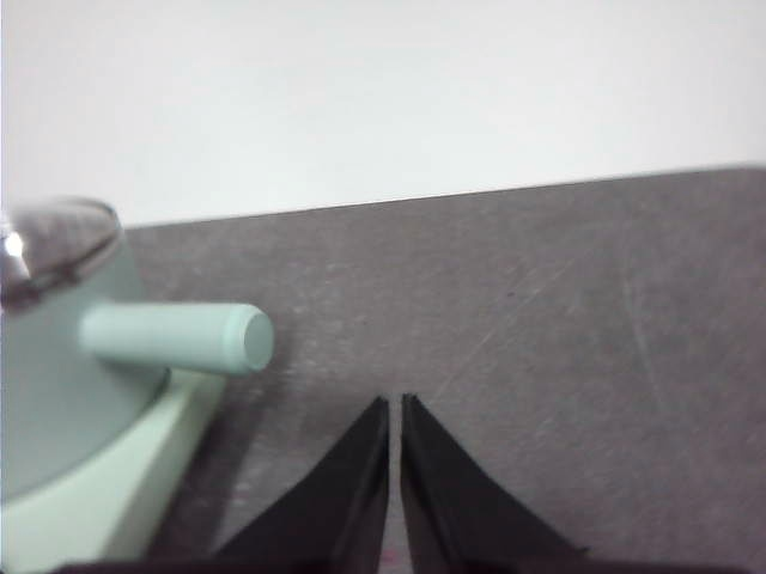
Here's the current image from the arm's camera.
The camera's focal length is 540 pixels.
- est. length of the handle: 8.7 centimeters
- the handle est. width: 2.7 centimeters
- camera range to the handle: 22.6 centimeters
